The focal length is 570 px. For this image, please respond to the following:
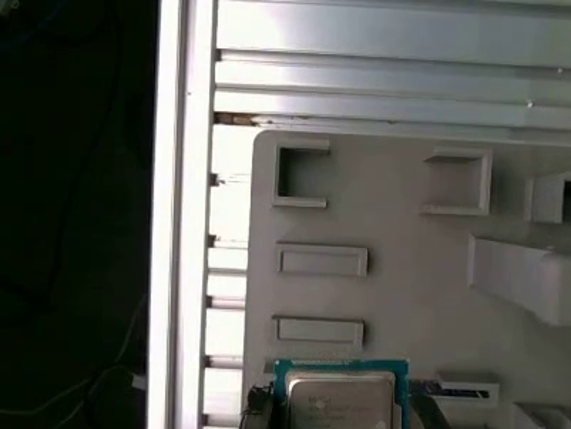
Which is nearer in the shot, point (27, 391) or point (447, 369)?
point (447, 369)

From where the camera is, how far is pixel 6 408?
1.243 m

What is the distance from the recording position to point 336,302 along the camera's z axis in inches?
14.14

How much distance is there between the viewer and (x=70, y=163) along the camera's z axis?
4.003ft

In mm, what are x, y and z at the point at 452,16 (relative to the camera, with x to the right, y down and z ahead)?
(107, -127, 361)

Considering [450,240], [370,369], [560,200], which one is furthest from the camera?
[450,240]

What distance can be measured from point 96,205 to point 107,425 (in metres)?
0.478

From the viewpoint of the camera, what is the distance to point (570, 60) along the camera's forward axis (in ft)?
1.173

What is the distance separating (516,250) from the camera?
0.272m

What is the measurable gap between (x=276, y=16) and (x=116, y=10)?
0.959 m

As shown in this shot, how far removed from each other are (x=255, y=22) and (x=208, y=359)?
22.2cm

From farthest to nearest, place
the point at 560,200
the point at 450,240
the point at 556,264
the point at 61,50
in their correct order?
the point at 61,50, the point at 450,240, the point at 560,200, the point at 556,264

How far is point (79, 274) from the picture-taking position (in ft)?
4.026

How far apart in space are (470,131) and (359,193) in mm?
83

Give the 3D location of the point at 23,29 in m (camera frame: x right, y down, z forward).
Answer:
(-0.545, -0.385, 1.213)

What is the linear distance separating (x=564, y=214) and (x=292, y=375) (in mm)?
266

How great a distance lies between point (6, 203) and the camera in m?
1.226

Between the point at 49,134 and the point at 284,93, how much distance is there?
989 millimetres

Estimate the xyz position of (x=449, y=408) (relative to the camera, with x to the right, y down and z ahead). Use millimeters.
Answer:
(107, 127, 358)

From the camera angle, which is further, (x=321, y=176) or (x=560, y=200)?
(x=321, y=176)

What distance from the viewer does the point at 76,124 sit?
1.218 m

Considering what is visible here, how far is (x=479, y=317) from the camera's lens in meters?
0.356

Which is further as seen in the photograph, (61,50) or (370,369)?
(61,50)
